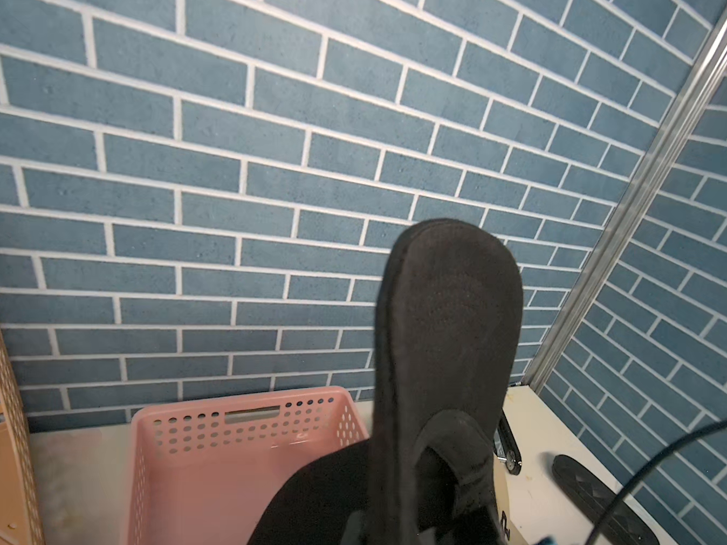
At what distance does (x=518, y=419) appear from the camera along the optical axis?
0.65 meters

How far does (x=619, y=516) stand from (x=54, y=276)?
76.1cm

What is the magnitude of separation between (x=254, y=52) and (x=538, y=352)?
2.326 feet

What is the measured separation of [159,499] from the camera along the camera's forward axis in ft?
1.28

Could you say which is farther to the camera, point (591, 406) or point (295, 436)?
point (591, 406)

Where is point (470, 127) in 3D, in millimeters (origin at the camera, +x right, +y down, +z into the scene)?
(137, -169, 474)

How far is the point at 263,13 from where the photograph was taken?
1.166 ft

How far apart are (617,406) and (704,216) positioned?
12.78 inches

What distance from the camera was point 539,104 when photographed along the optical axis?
49.3 centimetres

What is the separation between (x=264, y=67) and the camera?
0.37 metres

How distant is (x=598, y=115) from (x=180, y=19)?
0.54 m

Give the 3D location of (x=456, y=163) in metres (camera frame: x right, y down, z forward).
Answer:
(0.124, -0.132, 0.491)

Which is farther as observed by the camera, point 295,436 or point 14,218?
point 295,436

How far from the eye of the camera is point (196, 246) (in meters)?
0.42

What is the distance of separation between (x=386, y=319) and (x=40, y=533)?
0.43 metres

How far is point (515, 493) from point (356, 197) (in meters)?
0.46

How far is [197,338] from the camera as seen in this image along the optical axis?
1.542 feet

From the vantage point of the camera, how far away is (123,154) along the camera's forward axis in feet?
1.20

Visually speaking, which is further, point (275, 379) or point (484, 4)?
point (275, 379)

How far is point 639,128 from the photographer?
574mm

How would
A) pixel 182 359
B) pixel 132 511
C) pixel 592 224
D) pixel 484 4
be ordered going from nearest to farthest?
pixel 132 511, pixel 484 4, pixel 182 359, pixel 592 224

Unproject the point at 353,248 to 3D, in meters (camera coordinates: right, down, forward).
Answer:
(-0.013, -0.026, 0.492)

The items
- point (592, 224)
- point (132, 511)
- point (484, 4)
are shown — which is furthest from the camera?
point (592, 224)
